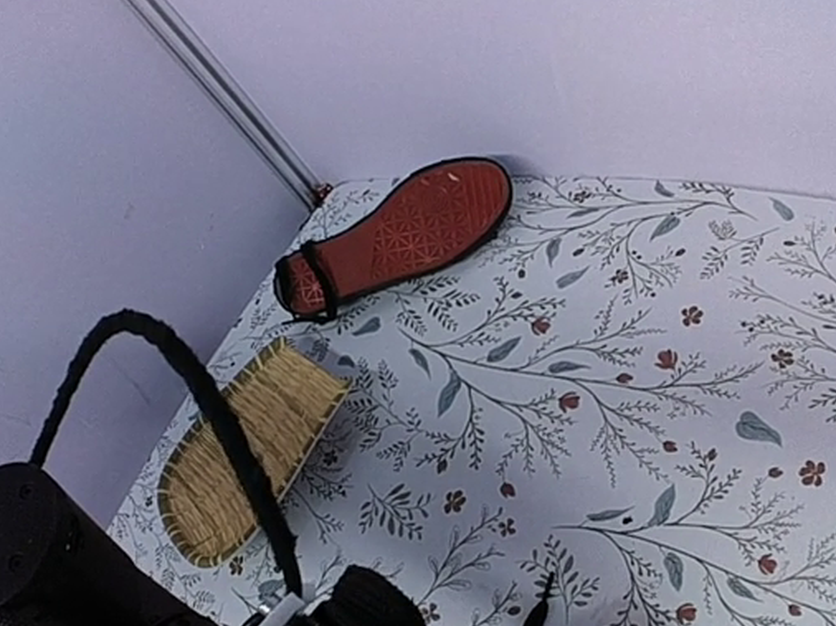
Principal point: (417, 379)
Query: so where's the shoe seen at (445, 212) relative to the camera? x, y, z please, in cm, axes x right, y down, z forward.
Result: 2.5, -14.9, 49.0
